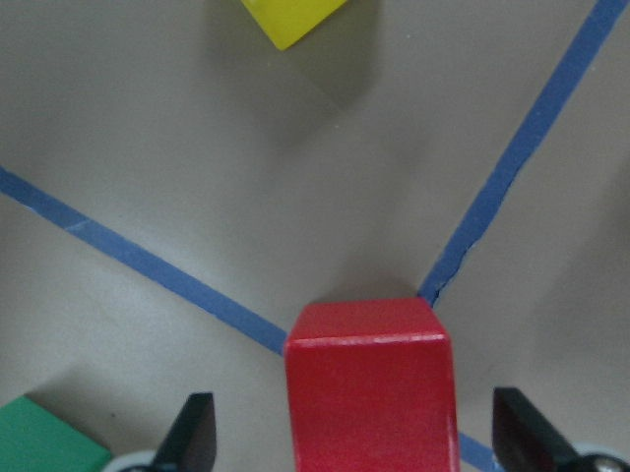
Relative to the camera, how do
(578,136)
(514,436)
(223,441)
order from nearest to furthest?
(514,436)
(578,136)
(223,441)

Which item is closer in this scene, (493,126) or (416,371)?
(416,371)

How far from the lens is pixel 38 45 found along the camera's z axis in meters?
0.186

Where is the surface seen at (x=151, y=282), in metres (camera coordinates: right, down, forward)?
(-0.071, 0.021, 0.189)

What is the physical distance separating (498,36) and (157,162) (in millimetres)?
140

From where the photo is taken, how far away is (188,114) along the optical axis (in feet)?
0.597

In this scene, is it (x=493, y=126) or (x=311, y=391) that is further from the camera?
(x=493, y=126)

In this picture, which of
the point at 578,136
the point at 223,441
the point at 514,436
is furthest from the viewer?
the point at 223,441

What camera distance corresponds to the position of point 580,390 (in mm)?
175

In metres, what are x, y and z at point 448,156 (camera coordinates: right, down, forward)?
(0.049, -0.029, 0.173)

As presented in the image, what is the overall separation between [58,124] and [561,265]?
0.685 feet

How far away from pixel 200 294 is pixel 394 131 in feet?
0.334

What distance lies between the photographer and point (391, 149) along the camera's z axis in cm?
17.5

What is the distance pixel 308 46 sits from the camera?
0.572 ft

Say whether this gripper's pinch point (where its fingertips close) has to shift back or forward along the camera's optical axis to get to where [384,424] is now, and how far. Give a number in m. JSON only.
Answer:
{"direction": "back", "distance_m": 0.025}

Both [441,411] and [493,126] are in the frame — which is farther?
[493,126]

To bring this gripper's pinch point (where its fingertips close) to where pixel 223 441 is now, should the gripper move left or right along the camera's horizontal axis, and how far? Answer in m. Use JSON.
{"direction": "left", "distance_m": 0.052}

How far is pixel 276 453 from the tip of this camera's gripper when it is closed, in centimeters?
5.3

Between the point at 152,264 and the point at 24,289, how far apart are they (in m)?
0.060

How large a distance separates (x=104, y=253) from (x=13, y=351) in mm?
63

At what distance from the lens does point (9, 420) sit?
0.184 meters

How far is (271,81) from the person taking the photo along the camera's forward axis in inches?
6.98

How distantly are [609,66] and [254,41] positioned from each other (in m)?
0.132

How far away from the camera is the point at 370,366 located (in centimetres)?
13.3

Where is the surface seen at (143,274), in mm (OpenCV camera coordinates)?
(-74, 17, 190)

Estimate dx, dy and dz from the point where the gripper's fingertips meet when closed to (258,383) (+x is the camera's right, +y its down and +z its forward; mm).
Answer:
(-37, 3, 29)

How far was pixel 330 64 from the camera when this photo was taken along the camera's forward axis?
174 millimetres
